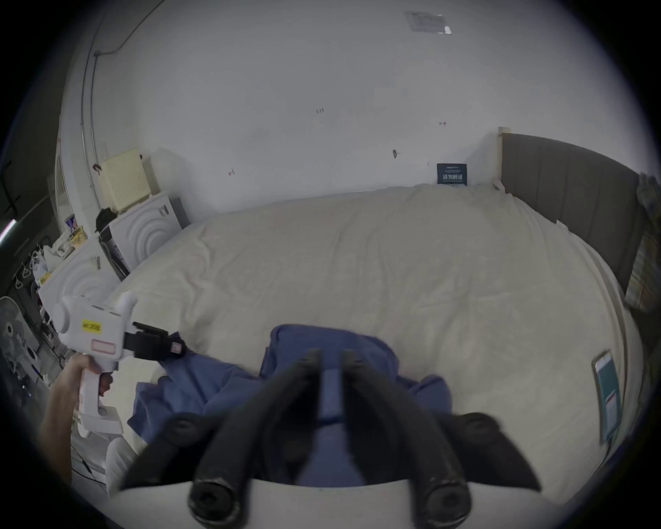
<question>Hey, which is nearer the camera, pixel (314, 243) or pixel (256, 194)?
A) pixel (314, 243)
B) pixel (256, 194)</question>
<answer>A) pixel (314, 243)</answer>
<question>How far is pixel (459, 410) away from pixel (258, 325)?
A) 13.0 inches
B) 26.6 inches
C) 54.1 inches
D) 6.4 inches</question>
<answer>A) 13.0 inches</answer>
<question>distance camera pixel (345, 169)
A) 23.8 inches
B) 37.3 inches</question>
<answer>B) 37.3 inches</answer>
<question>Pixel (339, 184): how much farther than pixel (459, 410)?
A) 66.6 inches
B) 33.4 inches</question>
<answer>B) 33.4 inches</answer>
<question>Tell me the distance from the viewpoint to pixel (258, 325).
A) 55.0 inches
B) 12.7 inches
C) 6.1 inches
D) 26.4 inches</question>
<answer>B) 12.7 inches</answer>
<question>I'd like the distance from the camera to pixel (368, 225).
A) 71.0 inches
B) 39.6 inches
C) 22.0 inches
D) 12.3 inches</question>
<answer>C) 22.0 inches</answer>
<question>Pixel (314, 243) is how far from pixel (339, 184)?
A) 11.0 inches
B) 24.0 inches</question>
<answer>B) 24.0 inches</answer>
